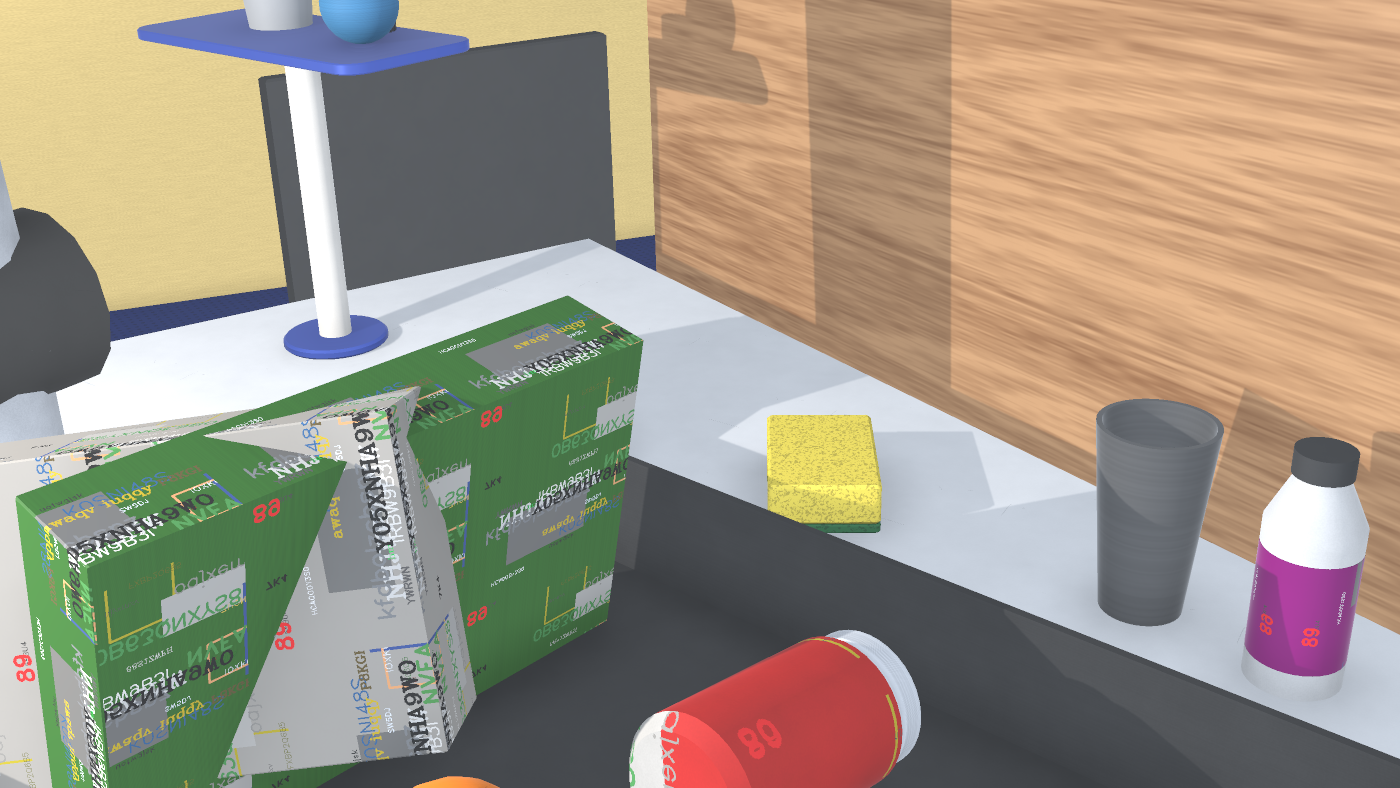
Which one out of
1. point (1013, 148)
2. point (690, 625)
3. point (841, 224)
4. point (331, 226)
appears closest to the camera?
point (690, 625)

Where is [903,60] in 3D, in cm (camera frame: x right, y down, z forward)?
(15.7, -25.8, 117.1)

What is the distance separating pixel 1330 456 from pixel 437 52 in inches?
26.37

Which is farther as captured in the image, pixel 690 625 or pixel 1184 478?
pixel 690 625

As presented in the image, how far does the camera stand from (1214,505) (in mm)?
1017

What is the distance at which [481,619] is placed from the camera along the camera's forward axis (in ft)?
2.475

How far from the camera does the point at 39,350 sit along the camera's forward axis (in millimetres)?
814

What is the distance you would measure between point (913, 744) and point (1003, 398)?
54.8cm

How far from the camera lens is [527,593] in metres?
0.774

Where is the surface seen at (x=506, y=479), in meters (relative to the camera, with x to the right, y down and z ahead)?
(-0.092, 0.041, 0.718)

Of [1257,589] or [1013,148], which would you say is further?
[1013,148]

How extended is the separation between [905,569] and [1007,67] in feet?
1.561

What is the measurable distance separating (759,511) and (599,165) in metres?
1.883

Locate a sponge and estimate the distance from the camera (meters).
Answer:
(824, 472), 0.941 meters

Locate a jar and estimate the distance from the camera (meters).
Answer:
[788, 722], 0.598 meters

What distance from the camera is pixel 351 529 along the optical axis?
0.636 meters

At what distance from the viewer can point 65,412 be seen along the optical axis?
44.58 inches

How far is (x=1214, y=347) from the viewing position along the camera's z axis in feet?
3.231

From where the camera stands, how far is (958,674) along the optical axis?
745mm
